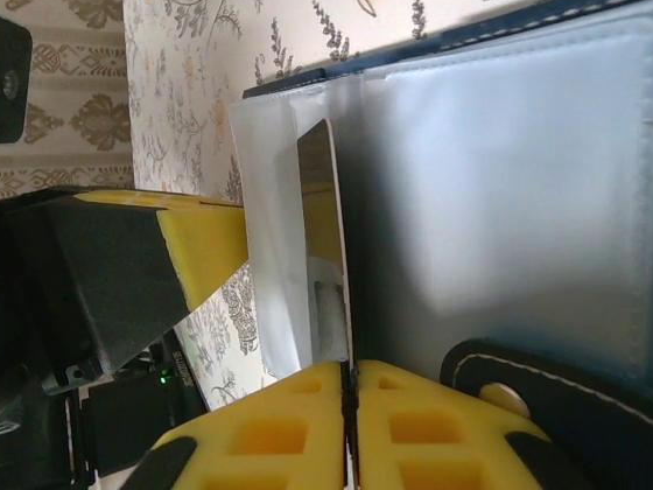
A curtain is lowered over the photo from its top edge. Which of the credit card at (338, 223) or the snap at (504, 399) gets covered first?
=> The credit card
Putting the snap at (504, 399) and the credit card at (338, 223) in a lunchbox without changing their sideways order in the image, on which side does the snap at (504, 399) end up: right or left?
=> Right
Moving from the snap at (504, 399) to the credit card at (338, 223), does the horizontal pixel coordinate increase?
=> No
